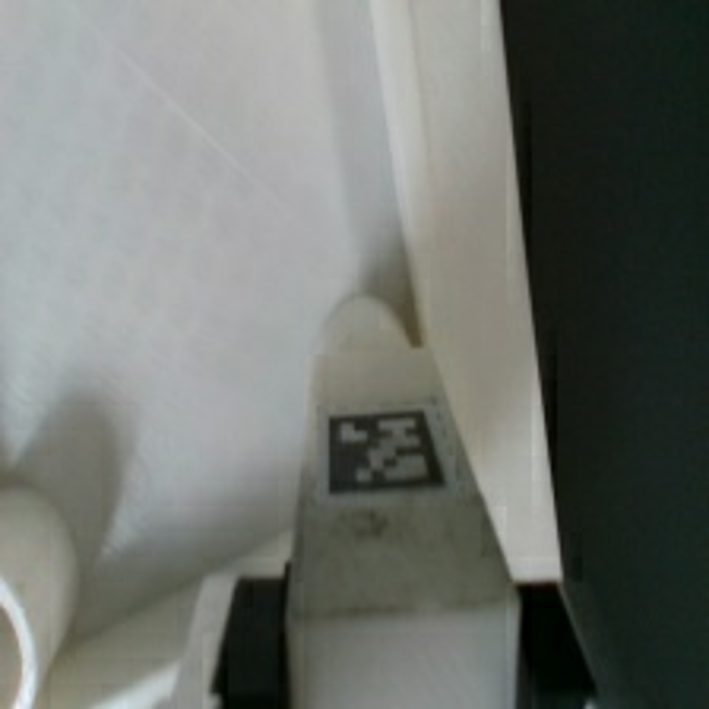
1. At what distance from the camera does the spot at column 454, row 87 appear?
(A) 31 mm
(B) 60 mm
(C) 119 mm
(C) 119 mm
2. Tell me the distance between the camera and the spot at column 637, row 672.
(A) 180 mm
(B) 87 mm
(A) 180 mm
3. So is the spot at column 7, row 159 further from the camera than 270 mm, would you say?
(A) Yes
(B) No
(B) No
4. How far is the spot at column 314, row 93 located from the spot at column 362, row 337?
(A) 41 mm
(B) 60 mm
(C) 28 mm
(A) 41 mm
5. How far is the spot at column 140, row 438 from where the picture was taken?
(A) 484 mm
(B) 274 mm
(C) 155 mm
(C) 155 mm
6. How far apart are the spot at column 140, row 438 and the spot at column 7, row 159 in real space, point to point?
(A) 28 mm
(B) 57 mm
(B) 57 mm
